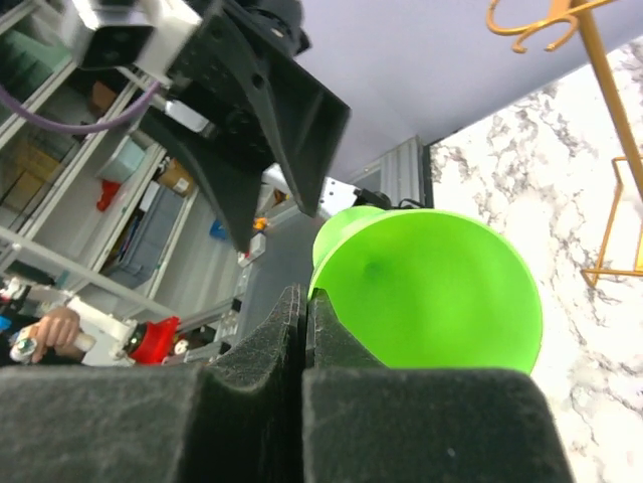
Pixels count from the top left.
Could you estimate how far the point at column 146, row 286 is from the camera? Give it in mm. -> Close to 2099 millimetres.
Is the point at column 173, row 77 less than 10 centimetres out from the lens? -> no
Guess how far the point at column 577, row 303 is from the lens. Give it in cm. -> 46.1 centimetres from the camera.
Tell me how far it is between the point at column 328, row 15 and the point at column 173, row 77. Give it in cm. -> Estimated: 51.8 centimetres.
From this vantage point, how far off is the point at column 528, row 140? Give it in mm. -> It's 639 millimetres away.
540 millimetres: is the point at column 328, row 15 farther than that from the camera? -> yes
